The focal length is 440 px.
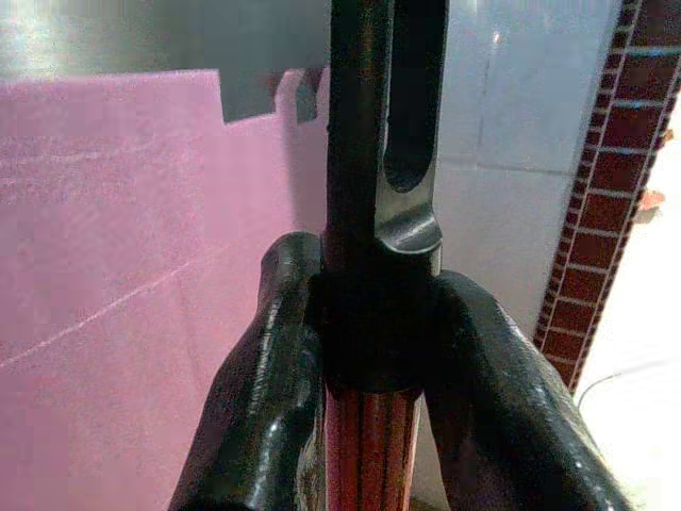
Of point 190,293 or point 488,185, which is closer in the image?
point 190,293

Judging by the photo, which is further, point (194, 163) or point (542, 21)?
point (542, 21)

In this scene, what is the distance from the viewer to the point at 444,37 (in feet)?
0.23

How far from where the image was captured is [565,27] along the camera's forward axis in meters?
0.44

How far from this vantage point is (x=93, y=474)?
248 mm

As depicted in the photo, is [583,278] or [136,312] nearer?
[136,312]

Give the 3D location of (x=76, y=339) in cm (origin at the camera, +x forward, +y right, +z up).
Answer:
(22.5, -13.9, -4.5)

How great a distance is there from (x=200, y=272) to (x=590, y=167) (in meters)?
0.43

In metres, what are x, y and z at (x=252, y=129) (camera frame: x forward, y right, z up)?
(0.335, -0.070, 0.096)

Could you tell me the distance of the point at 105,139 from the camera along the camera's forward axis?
0.22 m

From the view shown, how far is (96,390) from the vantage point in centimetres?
24.0

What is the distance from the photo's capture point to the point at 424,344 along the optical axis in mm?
80

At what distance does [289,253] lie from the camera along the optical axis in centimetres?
8.9

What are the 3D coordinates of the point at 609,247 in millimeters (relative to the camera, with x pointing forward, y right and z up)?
(517, 318, 7)

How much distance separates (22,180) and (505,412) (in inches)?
8.46

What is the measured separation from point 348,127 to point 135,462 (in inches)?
11.47

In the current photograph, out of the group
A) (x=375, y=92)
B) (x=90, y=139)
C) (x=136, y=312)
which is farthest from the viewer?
(x=136, y=312)

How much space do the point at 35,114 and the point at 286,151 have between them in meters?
0.22

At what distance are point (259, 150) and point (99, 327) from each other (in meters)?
0.18

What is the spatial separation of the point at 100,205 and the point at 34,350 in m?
0.08

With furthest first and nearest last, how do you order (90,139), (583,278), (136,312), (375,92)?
1. (583,278)
2. (136,312)
3. (90,139)
4. (375,92)

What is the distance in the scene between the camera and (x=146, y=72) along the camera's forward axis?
9.37 inches

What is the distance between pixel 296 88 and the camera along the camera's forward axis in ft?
1.27
